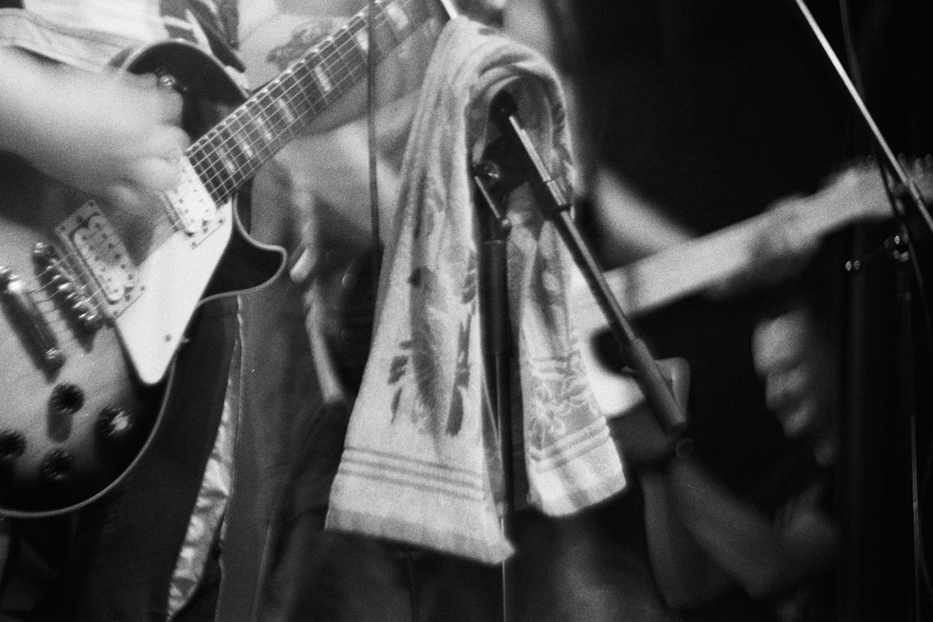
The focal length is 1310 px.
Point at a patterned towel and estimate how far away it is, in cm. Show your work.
Pixel: (440, 329)
Edge pixels: (457, 552), (484, 26)
Apparent size = sqrt((484 - 457)**2 + (552 - 26)**2) = 527 px
Actual size ~ 42.0 cm
Depth = focal length * actual size / apparent size = 1310 * 42.0 / 527 = 104.4 cm
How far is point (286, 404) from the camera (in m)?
1.179
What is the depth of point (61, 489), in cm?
94.9
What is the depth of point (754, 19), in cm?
145.0
